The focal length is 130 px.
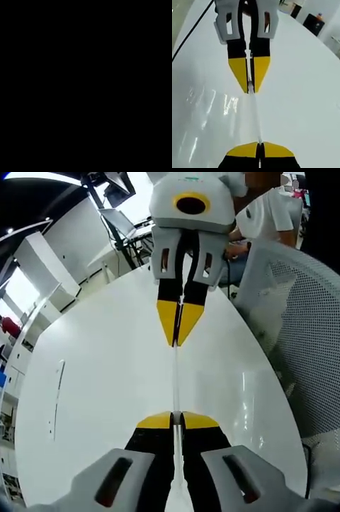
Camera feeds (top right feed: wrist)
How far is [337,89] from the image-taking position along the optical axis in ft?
1.845

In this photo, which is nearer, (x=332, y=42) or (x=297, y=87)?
(x=297, y=87)

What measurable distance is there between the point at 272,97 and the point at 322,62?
0.534m

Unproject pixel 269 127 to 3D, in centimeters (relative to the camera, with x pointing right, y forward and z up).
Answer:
(3.0, 28.4, -9.8)

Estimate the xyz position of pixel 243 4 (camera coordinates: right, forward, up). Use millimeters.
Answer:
(-18, 157, 109)

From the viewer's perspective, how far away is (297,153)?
0.848ft

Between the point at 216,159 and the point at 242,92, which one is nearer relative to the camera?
the point at 216,159

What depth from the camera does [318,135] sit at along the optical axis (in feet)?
1.041

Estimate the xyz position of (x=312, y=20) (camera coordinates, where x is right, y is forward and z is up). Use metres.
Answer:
(1.096, 2.178, 1.211)

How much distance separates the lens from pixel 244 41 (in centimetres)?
16.3

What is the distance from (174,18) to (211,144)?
8.170 ft

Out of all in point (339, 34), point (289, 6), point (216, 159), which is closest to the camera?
point (216, 159)

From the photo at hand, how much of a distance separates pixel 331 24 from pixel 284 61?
2.262 meters

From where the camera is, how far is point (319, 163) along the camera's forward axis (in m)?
0.252

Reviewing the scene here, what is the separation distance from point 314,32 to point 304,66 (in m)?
2.073

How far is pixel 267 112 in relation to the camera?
0.312 m

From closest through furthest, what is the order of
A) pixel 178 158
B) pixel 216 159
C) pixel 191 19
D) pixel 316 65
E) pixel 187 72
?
pixel 178 158, pixel 216 159, pixel 187 72, pixel 191 19, pixel 316 65

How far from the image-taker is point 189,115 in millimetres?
229

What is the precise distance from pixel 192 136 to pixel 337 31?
2859mm

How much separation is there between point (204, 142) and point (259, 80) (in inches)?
5.83

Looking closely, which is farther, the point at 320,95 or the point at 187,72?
the point at 320,95

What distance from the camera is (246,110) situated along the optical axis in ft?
0.960

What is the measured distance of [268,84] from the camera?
1.267 feet
